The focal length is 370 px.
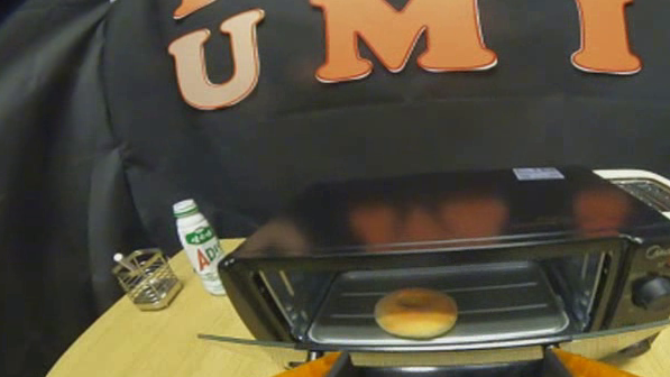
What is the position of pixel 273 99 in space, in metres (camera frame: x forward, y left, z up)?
(0.910, 0.168, 0.259)

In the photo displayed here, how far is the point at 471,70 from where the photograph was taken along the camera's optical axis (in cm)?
72.6

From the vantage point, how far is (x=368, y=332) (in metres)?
0.323

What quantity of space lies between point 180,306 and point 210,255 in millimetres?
137

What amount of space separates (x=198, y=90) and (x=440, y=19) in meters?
0.676

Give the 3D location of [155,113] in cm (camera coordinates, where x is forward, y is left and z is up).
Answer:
(106.2, 60.0, 28.5)

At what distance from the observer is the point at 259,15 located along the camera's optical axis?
83.9cm

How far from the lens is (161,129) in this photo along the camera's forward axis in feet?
3.523

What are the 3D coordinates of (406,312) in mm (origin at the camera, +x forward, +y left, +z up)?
(314, -62, -130)

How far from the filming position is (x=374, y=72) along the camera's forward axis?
80.3 cm

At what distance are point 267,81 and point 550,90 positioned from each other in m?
0.673

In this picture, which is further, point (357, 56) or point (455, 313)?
point (357, 56)

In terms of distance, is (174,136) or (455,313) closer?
(455,313)

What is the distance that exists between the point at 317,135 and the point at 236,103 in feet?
0.847

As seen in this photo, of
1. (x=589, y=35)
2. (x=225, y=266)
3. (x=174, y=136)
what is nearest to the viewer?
(x=225, y=266)

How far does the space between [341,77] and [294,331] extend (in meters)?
0.678

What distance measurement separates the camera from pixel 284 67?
0.871 metres

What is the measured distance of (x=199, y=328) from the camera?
52.6 centimetres

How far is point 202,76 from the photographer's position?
95.8cm

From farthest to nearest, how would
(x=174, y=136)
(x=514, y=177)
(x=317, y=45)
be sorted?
(x=174, y=136) > (x=317, y=45) > (x=514, y=177)

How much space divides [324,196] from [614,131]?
0.690 meters

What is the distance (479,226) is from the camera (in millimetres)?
255

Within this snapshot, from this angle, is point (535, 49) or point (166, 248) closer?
point (535, 49)
